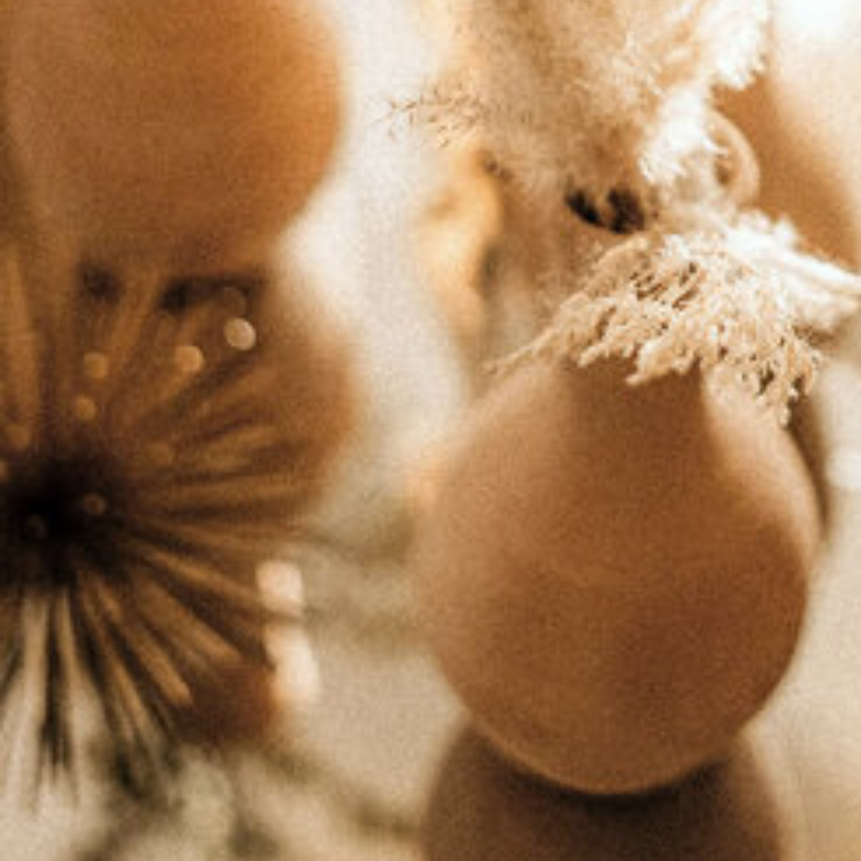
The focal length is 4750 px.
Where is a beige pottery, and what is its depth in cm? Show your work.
Location: (617, 572)
Edges: (586, 789), (645, 383)
Span in the image = sqrt((645 - 586)^2 + (789 - 383)^2) = 410 px
Physical span: about 8.5 cm
Depth = focal length * physical span / span in the image = 4750 * 8.5 / 410 = 98.5 cm
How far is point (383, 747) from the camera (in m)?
1.06
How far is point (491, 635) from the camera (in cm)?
99.1
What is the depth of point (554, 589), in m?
0.98
